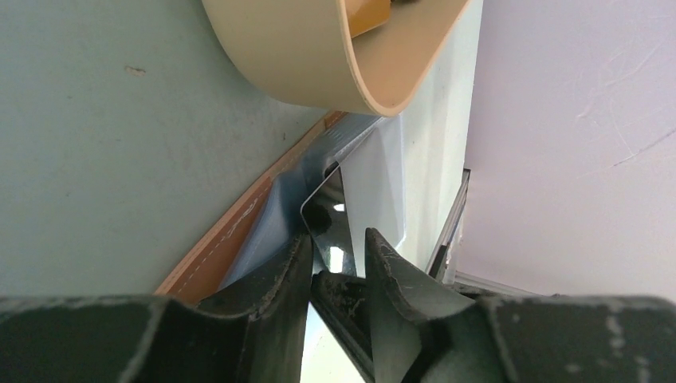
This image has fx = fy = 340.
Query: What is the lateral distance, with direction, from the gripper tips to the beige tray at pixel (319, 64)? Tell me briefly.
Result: About 3mm left.
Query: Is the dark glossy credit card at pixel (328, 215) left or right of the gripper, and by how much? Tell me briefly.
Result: Should be 3mm left.
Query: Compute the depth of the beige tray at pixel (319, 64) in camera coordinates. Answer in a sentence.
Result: The beige tray at pixel (319, 64) sits about 77mm away.
